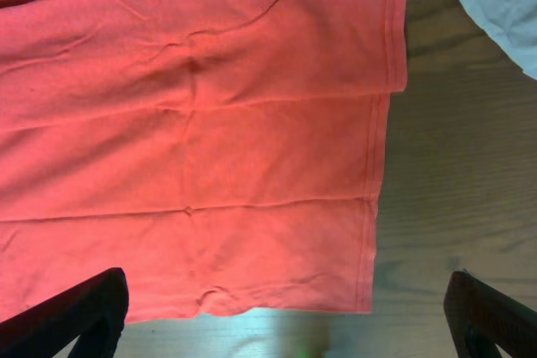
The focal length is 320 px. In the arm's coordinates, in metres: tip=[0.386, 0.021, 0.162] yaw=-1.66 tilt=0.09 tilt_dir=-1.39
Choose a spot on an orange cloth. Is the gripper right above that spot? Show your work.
Orange cloth: pixel (180, 118)
Spot straight below the gripper: (269, 135)
Error right in the picture: about -0.068 m
Error up in the picture: about 0.014 m
Picture right, in the arm's axes = (cos(yaw), sin(yaw)) = (cos(-1.66), sin(-1.66)) = (-0.089, -0.996)
Picture up, in the arm's axes = (-sin(yaw), cos(yaw)) = (0.996, -0.089)
Move = error right * picture right + error up * picture up = -0.068 * (-0.089, -0.996) + 0.014 * (0.996, -0.089) = (0.020, 0.066) m
Target = tip + move = (0.386, 0.021) + (0.020, 0.066) = (0.406, 0.087) m
Distance to move = sqrt(0.020^2 + 0.066^2) = 0.069 m
Lined up (within 0.02 m)? 0.069 >= 0.02, so no
